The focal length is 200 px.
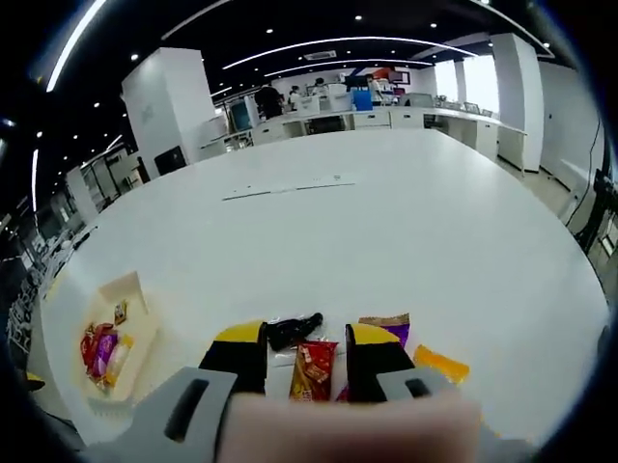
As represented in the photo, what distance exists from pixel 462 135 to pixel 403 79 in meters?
2.81

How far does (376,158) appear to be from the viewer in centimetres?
46.1

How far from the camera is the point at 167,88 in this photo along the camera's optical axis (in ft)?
5.61

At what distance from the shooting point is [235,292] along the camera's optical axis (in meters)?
0.21

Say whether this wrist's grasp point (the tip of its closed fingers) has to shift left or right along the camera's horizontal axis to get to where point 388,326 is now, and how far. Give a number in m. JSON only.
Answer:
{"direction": "right", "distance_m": 0.053}

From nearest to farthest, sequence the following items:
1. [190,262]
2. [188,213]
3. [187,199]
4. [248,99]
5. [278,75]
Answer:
[190,262] < [188,213] < [187,199] < [248,99] < [278,75]

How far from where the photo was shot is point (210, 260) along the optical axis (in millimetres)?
260

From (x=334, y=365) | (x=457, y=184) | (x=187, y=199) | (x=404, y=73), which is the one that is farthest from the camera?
(x=404, y=73)

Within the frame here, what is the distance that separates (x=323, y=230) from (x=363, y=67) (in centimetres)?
791.3

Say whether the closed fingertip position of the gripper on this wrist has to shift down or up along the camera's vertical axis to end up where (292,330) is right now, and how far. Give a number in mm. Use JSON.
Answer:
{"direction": "down", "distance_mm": 23}

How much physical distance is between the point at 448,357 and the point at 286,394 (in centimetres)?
12.6

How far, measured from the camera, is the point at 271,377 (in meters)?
0.13

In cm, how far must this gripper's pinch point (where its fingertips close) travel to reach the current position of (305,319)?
3.7

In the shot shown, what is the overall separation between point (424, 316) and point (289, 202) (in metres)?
0.28

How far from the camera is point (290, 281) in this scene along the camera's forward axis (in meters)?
0.21

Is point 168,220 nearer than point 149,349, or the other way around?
point 149,349

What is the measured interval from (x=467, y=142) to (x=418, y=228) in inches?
107.75

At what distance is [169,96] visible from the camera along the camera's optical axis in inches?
70.77

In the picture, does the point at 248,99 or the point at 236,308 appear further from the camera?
the point at 248,99

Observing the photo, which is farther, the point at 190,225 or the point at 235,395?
the point at 190,225

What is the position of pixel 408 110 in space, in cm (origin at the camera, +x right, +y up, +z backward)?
(113.5, 137.9, -175.4)

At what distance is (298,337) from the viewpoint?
150 millimetres

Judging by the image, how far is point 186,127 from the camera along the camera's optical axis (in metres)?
2.25

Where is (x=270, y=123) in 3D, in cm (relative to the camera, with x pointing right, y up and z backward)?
(-40.3, 124.3, -203.4)

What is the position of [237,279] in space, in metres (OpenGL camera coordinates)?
(-0.081, -0.052, -0.223)

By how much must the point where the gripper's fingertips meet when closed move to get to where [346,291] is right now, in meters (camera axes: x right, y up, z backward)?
(0.026, 0.002, -0.056)

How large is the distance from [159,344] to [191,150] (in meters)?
2.99
